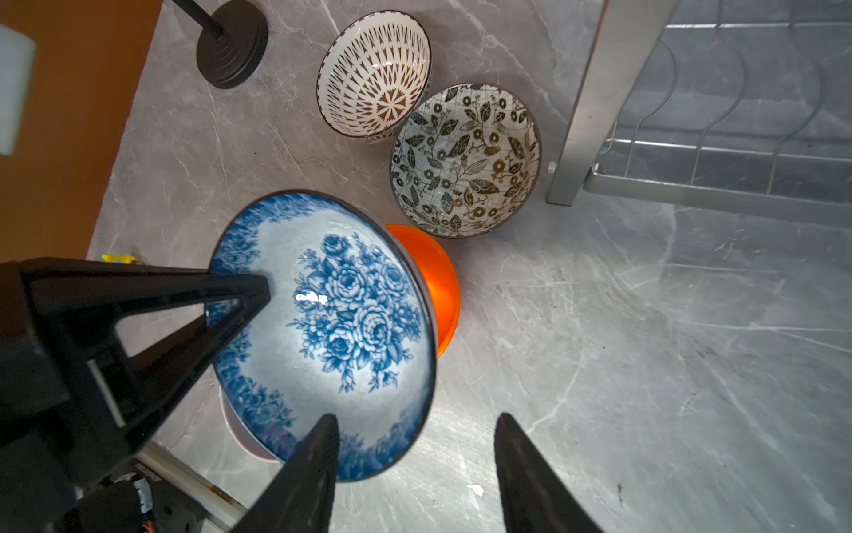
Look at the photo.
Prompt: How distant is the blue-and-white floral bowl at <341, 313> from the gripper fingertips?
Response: 0.087 metres

